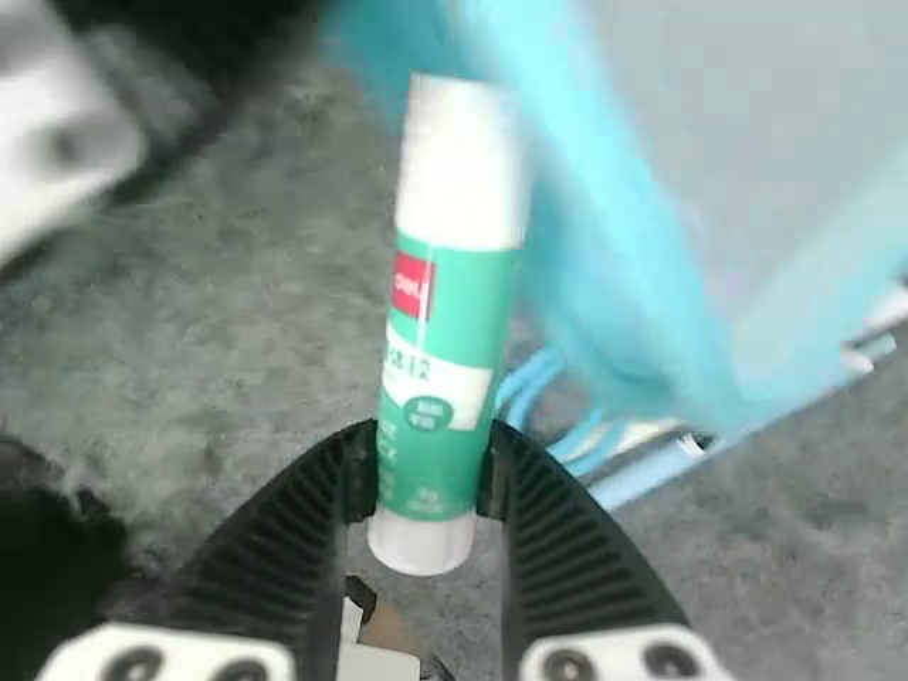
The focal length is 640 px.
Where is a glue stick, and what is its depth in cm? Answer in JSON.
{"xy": [441, 383], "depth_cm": 11.5}
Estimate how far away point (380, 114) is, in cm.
19.6
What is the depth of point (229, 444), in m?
0.232
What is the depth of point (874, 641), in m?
0.265
